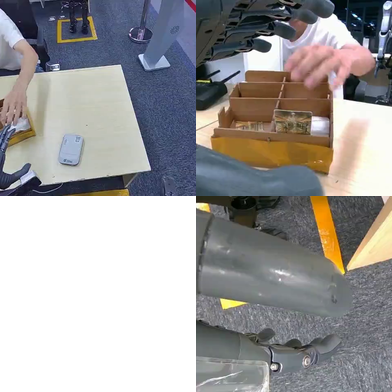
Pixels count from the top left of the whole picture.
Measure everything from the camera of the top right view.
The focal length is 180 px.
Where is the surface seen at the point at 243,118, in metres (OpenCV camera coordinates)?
(-0.105, 0.043, 0.364)

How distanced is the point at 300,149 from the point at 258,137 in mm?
67

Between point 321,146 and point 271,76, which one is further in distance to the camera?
point 271,76

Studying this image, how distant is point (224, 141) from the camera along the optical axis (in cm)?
27.9

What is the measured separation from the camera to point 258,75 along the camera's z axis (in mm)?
399

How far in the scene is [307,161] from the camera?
10.68 inches

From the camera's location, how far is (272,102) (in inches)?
13.43

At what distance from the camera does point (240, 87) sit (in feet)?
1.271

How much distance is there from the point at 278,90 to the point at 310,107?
0.076m

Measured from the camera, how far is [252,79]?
15.95 inches

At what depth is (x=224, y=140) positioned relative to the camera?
0.914ft

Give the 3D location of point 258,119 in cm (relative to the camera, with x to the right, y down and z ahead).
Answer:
(-7.2, 4.4, 36.0)

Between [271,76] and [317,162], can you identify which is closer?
[317,162]

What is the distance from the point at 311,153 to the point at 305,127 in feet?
0.136

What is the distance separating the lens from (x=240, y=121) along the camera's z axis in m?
0.368

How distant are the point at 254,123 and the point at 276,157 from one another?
109mm
